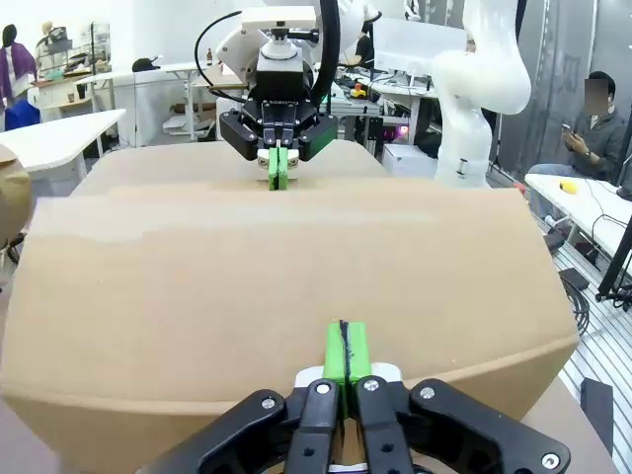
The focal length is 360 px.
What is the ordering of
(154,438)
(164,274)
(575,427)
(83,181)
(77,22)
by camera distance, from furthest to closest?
(77,22)
(83,181)
(575,427)
(164,274)
(154,438)

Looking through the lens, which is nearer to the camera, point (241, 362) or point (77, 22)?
point (241, 362)

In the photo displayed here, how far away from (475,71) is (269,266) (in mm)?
614

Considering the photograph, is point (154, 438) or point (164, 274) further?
point (164, 274)

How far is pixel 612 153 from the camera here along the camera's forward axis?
5.300 ft

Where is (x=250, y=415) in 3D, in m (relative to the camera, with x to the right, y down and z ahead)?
(-0.017, 0.049, 0.091)

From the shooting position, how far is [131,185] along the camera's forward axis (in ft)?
1.877

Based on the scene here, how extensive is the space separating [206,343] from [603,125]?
2643 mm

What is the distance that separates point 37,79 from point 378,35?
11.392 feet

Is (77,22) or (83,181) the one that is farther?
(77,22)

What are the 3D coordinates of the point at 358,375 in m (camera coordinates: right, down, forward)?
(0.015, 0.043, 0.108)

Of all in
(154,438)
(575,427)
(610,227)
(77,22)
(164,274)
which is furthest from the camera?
(77,22)

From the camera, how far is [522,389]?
18.9 cm

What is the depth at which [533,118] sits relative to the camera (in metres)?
3.067

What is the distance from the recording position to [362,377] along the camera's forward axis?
0.342ft

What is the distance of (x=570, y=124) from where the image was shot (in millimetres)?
2752

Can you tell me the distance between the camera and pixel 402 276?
0.607 ft

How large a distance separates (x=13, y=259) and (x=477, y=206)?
1.451 m

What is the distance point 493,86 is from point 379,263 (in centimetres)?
56.0

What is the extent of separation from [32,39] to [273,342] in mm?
4445

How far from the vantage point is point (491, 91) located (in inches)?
22.42

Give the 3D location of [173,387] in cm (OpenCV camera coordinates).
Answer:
(-5.9, 6.3, 13.6)

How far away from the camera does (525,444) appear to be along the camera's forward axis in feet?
0.221
